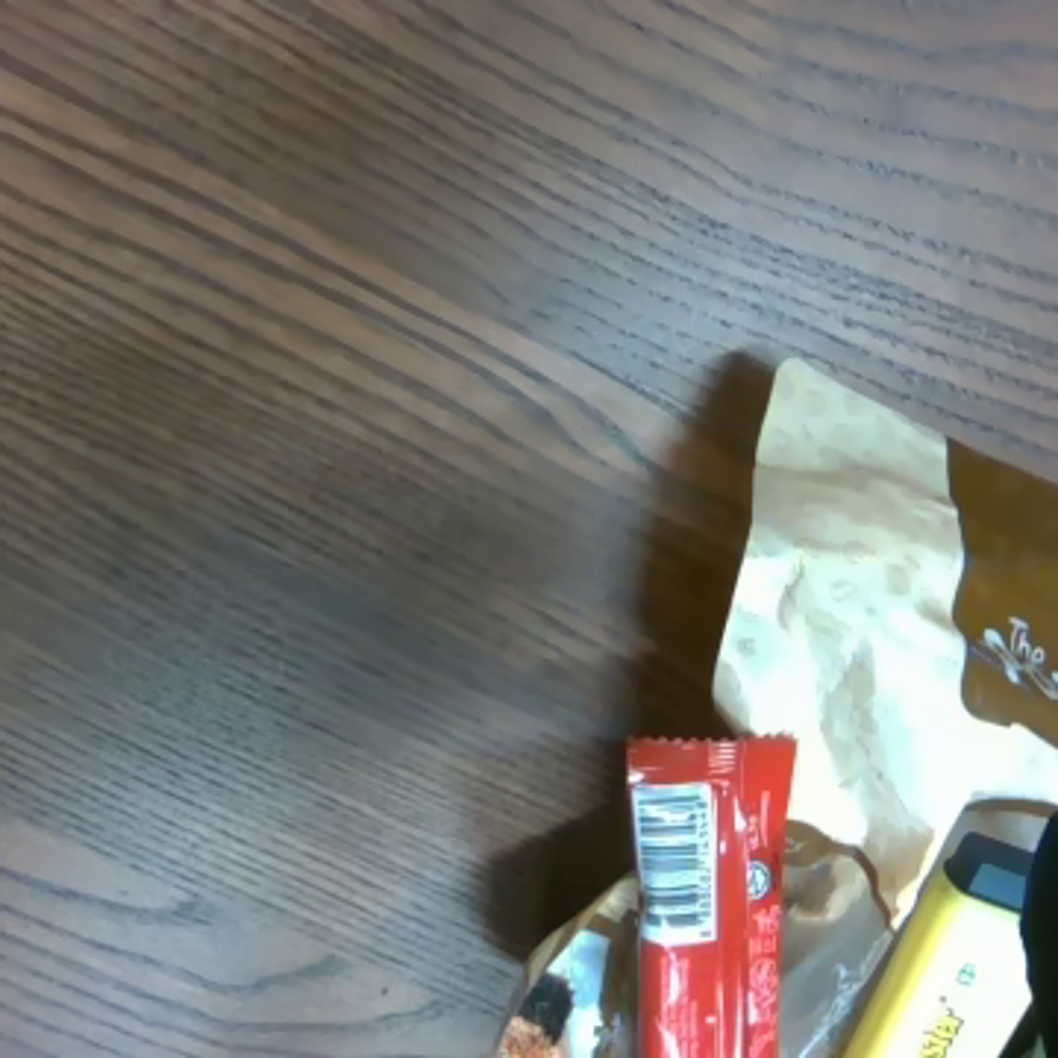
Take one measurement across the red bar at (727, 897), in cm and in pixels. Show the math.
True size ≈ 2.9 cm
Endpoints: (639, 897), (780, 897)
Size in pixels = 780 - 639 = 141 px
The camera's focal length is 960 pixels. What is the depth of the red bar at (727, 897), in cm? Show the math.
Distance = focal length * true size / size in pixels = 960 * 2.9 / 141 = 19.7 cm
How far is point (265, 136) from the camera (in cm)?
20.1
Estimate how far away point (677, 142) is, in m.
0.20
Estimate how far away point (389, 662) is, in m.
0.23
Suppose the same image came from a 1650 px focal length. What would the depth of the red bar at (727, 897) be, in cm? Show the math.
Distance = focal length * true size / size in pixels = 1650 * 2.9 / 141 = 33.9 cm
